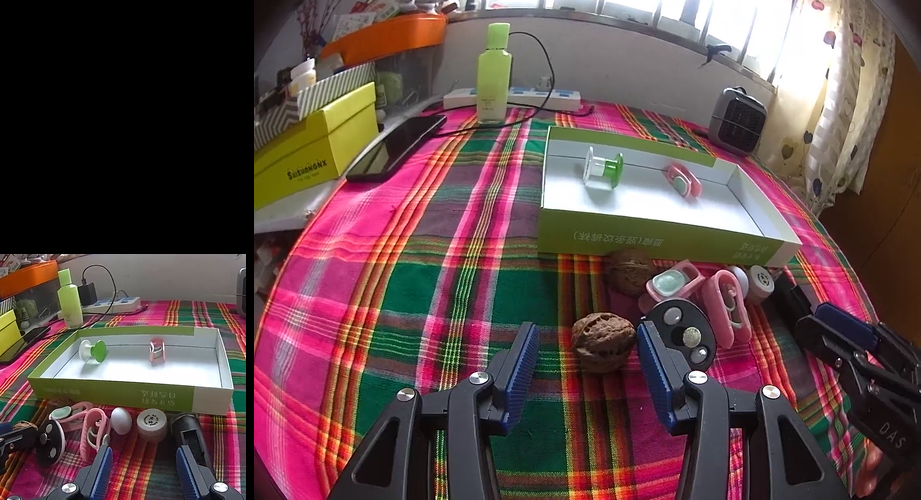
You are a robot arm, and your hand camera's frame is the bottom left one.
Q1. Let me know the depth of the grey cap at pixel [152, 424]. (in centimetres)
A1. 16.9 centimetres

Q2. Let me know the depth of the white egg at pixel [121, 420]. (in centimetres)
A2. 17.4 centimetres

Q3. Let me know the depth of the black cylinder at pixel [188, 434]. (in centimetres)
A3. 15.1 centimetres

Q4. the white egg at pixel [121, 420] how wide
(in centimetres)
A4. 2.1 centimetres

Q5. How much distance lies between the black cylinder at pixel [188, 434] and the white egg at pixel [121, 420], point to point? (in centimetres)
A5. 6.1 centimetres

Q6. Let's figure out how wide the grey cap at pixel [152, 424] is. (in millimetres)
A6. 27 millimetres

